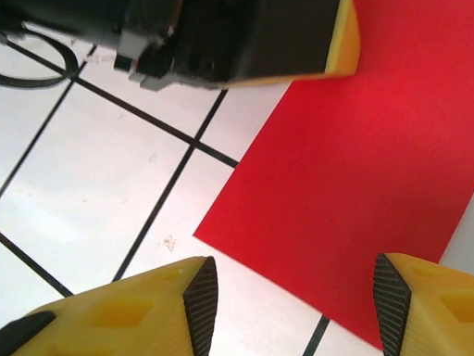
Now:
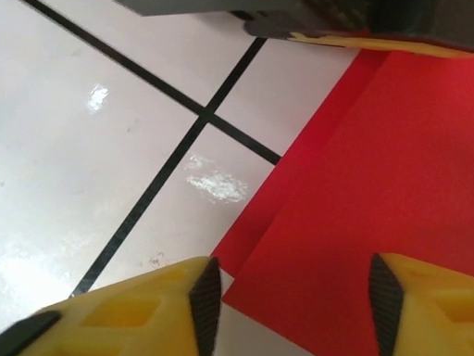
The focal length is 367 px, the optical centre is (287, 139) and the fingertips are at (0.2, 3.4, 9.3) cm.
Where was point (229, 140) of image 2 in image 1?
[208, 157]
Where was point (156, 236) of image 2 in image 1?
[168, 225]
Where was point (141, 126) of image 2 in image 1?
[156, 156]
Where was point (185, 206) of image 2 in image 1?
[183, 203]
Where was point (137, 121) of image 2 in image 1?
[154, 154]
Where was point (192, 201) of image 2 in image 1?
[187, 200]
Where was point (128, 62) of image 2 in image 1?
[149, 117]
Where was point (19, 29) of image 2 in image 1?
[91, 108]
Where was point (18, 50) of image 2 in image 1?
[90, 121]
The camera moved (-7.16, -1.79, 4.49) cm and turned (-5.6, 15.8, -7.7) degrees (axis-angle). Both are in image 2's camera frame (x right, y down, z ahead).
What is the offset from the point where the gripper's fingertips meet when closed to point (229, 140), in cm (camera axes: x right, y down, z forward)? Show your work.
Match in image 1: (208, 157)
Lens distortion: small
Without the rotation = (208, 157) rotated by (5.6, -15.8, 7.7) degrees = (93, 102)
Shift in x = 93 - 229 = -136 px
Pixels from centre = 93 - 287 = -194 px
Depth = (focal length · move right - pixels from centre · move ahead) / shift = (367 · (-7.16) - (-194) · 4.49) / (-136) = (-2627.72 - (-871.06)) / (-136) = -1756.66 / (-136) = 12.9 cm
Right of the camera = (x - centre x) · depth / focal length = (229 - 287) · 12.9 / 367 = -2.0 cm
Down from the camera = (y - centre y) · depth / focal length = (140 - 139) · 12.9 / 367 = 0.0 cm
From the fingertips = (right, down, depth) - fingertips = (-2.0, 0.0, 12.9) - (0.2, 3.4, 9.3) = (-2.2, -3.4, 3.6) cm
Between the fingers? no
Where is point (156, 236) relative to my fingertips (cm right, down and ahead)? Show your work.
Match in image 1: (168, 225)
Lens distortion: small
Without the rotation = (168, 225) rotated by (5.6, -15.8, 7.7) degrees = (35, 171)
Shift in x = 35 - 156 = -121 px
Pixels from centre = 35 - 287 = -252 px
Depth = (focal length · move right - pixels from centre · move ahead) / shift = (367 · (-7.16) - (-252) · 4.49) / (-121) = (-2627.72 - (-1131.48)) / (-121) = -1496.24 / (-121) = 12.4 cm
Right of the camera = (x - centre x) · depth / focal length = (156 - 287) · 12.4 / 367 = -4.4 cm
Down from the camera = (y - centre y) · depth / focal length = (236 - 139) · 12.4 / 367 = 3.3 cm
From the fingertips = (right, down, depth) - fingertips = (-4.4, 3.3, 12.4) - (0.2, 3.4, 9.3) = (-4.6, -0.1, 3.1) cm
Between the fingers? no
